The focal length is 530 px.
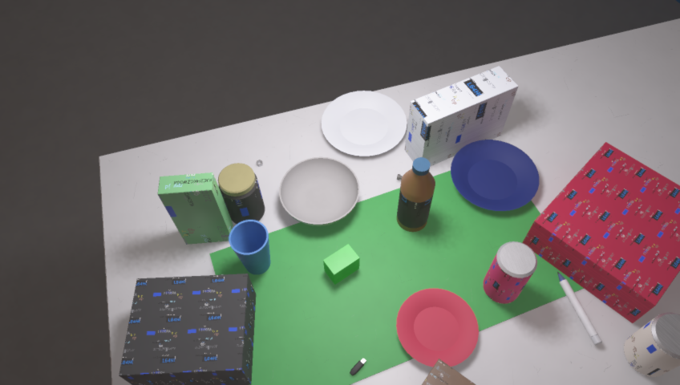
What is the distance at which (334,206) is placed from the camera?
107.5 centimetres

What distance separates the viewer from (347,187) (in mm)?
1085

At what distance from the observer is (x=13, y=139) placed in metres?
2.425

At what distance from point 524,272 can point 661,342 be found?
22.0 cm

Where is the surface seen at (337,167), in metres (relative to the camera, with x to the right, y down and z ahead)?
(-0.004, -0.052, 1.094)

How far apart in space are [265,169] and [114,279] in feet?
1.209

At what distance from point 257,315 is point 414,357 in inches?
11.33

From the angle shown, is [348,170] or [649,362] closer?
[649,362]

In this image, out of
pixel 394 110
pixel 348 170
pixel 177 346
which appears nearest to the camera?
pixel 177 346

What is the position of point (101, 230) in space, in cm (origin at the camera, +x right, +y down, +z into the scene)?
(-96.8, 15.5, 214.8)

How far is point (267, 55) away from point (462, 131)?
1816mm

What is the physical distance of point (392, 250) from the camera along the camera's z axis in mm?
1022

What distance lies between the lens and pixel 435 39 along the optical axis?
2.722 m

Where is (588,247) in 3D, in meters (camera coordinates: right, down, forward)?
(0.432, 0.095, 0.919)

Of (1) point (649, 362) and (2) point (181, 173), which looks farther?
(2) point (181, 173)

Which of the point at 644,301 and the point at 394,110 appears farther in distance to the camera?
the point at 394,110

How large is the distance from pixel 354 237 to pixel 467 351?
29.7 centimetres

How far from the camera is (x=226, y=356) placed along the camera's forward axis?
2.707 feet

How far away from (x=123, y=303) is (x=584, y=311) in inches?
32.83

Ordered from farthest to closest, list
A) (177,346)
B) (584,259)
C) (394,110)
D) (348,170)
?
1. (394,110)
2. (348,170)
3. (584,259)
4. (177,346)

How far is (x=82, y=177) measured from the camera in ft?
7.533

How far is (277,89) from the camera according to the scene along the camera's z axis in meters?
2.556

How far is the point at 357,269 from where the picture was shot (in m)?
0.997
